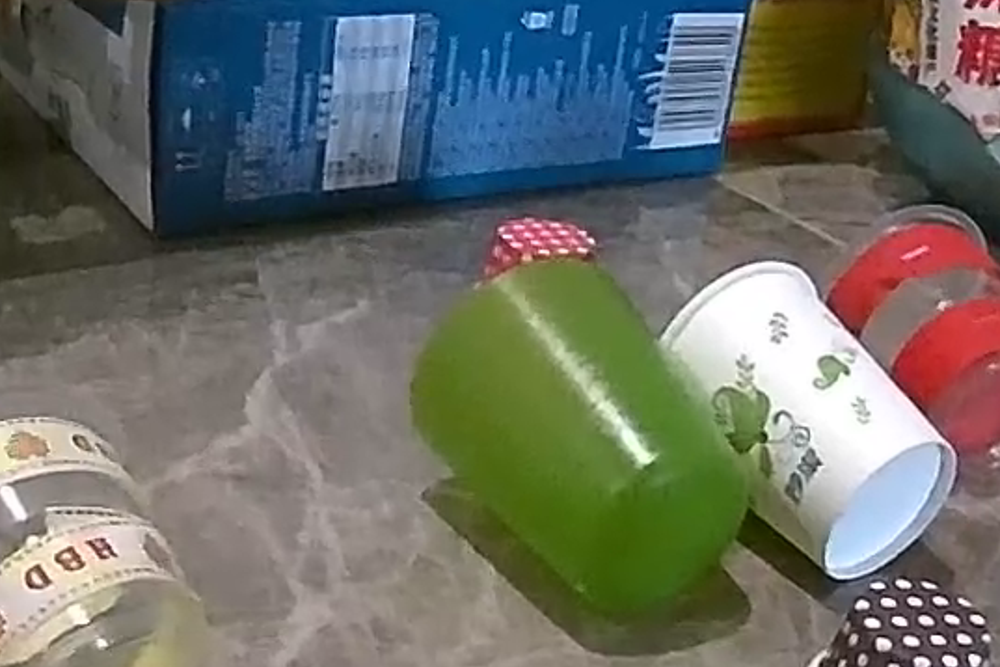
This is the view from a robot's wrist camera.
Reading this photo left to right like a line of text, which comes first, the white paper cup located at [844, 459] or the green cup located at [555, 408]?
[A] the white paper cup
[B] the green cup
[B]
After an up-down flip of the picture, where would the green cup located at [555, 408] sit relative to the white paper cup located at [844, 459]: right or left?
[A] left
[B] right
[A]
